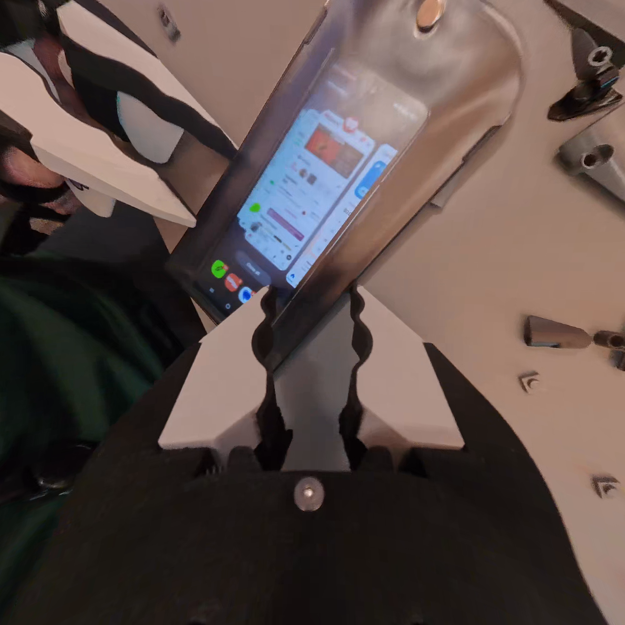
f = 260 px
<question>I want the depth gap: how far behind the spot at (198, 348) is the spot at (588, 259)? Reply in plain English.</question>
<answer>Behind the spot at (198, 348), at a greater camera distance, sits the spot at (588, 259), by 0.031 meters.</answer>
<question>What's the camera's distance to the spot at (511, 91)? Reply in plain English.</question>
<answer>The distance from the camera to the spot at (511, 91) comes out to 0.115 meters.</answer>
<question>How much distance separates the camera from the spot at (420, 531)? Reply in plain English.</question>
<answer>The camera is separated from the spot at (420, 531) by 0.045 meters.</answer>
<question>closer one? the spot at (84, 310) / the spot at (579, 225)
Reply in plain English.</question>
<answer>Depth-wise, of the spot at (84, 310) and the spot at (579, 225), the nearer is the spot at (579, 225).</answer>
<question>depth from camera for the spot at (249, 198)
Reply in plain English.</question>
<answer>The spot at (249, 198) is at a depth of 0.158 meters.</answer>
